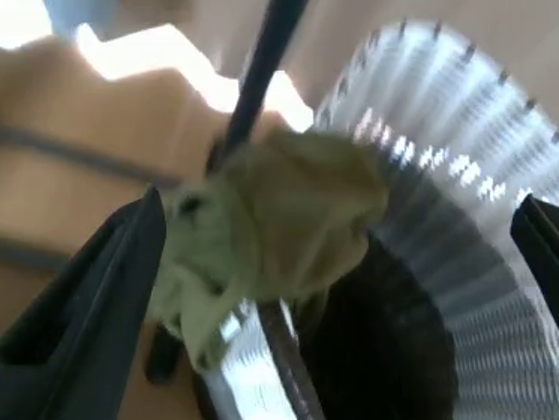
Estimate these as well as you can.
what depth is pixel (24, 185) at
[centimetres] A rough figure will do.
approx. 63 centimetres

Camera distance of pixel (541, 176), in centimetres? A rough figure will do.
approx. 36 centimetres

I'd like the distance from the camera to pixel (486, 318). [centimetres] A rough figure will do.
approx. 47 centimetres

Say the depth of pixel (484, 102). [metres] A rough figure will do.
approx. 0.36 metres

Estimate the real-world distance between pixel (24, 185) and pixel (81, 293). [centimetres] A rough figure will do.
approx. 59 centimetres

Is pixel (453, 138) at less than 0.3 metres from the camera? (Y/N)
N

